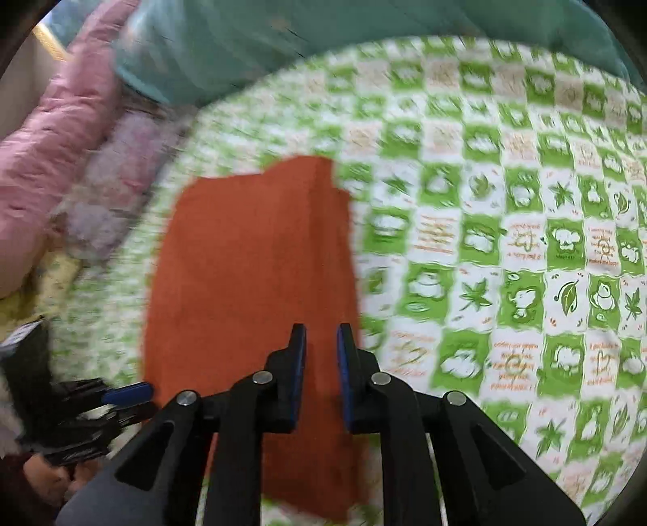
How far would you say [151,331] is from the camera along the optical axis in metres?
0.209

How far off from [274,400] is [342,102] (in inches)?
11.33

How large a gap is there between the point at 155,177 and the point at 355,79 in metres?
0.436

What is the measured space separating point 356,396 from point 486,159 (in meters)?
0.217

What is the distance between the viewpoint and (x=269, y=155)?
27.4cm

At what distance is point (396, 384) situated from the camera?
0.073m

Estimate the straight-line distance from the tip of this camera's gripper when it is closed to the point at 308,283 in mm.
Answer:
39

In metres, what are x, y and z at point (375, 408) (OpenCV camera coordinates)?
(0.017, 0.044, 0.069)

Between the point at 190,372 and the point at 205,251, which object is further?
the point at 205,251

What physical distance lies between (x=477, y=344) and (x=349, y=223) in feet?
0.447

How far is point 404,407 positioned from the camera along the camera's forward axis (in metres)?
0.063

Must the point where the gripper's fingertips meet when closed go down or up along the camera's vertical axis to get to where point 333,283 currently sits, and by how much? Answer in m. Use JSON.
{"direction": "up", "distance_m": 0.028}

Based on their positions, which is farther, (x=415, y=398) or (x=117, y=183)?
(x=117, y=183)

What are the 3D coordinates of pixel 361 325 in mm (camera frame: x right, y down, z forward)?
(28, 40, 172)

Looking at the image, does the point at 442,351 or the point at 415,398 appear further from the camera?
the point at 442,351

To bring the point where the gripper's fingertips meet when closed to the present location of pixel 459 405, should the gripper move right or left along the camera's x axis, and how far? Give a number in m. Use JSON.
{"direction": "right", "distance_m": 0.043}

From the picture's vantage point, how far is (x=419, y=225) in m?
0.187

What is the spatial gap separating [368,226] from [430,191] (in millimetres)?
63

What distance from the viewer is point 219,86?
0.338 meters

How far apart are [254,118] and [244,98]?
0.074 metres

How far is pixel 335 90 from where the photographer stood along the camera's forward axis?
0.242m

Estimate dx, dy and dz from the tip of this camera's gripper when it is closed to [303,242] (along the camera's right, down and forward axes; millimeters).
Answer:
(-13, -54, 35)

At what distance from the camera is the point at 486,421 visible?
5.3 cm

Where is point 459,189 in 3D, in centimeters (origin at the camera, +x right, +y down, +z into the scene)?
(11.8, -6.8, 18.1)

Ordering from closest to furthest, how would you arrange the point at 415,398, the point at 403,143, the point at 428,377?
the point at 415,398 < the point at 428,377 < the point at 403,143

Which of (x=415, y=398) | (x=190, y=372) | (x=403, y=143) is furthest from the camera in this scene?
(x=403, y=143)

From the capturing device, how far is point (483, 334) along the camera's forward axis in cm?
14.2
